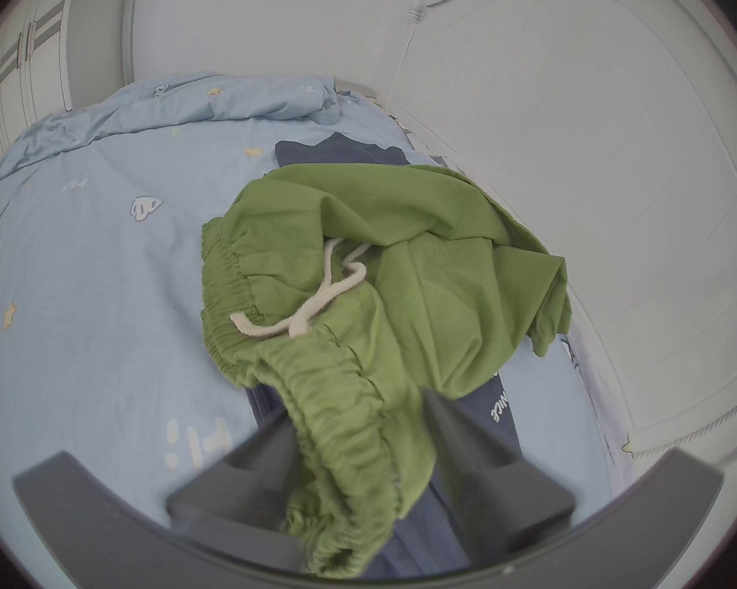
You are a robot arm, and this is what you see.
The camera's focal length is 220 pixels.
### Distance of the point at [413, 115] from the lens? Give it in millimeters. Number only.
591

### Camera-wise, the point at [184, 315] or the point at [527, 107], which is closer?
point at [184, 315]

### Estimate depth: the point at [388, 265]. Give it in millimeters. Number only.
173

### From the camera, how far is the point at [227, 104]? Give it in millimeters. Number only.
326

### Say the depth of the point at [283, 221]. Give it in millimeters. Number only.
130

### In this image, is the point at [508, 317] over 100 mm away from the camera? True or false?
True.

